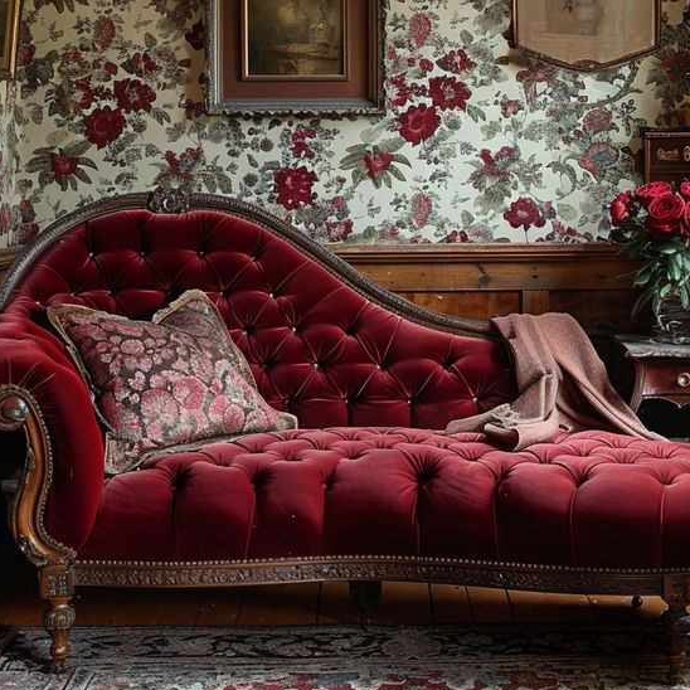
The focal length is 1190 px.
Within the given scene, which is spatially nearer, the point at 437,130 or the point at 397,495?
the point at 397,495

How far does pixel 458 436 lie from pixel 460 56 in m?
1.38

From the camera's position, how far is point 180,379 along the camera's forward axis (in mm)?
3304

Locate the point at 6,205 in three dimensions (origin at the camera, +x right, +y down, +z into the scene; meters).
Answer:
(-1.13, -0.47, 4.02)

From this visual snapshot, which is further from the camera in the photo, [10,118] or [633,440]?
[10,118]

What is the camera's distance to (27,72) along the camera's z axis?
407 centimetres

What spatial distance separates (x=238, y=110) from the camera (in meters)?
4.02

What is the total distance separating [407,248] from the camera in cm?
405

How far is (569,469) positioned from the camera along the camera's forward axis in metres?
2.99

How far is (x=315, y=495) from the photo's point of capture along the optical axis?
117 inches

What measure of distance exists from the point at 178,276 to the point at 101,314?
37 cm

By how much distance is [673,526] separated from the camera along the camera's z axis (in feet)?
9.16

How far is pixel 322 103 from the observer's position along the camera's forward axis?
4024mm

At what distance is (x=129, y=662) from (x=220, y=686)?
29 centimetres

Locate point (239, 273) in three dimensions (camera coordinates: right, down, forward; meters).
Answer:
(-0.33, -0.22, 3.77)

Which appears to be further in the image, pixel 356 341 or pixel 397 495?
pixel 356 341

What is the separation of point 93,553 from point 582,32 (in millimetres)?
2352

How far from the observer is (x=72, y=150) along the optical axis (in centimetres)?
409

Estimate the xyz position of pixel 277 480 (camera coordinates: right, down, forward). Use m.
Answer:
(-0.17, 0.34, 2.98)

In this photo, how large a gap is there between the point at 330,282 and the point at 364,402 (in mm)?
396

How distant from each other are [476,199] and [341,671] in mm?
1788
